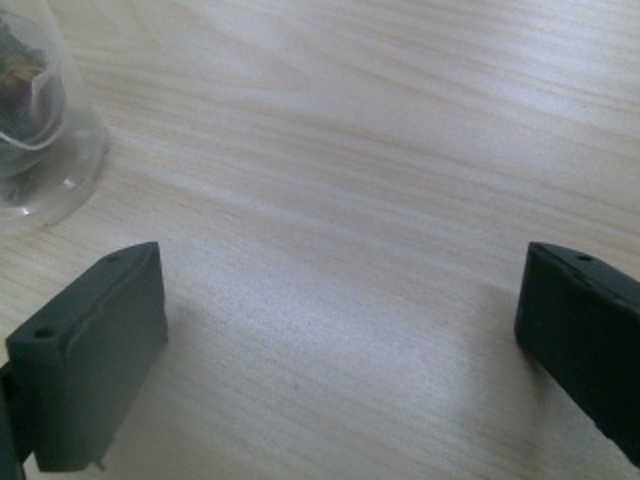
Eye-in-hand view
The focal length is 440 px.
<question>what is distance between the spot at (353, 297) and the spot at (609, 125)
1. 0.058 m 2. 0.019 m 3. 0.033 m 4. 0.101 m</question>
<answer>4. 0.101 m</answer>
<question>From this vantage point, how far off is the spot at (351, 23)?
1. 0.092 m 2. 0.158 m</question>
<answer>2. 0.158 m</answer>
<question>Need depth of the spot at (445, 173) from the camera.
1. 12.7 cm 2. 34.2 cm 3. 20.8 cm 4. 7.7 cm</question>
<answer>1. 12.7 cm</answer>
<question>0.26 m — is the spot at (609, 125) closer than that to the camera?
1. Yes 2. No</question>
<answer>1. Yes</answer>
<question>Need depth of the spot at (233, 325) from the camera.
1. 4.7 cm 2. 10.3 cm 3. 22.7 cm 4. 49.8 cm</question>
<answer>2. 10.3 cm</answer>
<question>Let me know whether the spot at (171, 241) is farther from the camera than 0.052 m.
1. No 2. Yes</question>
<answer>2. Yes</answer>
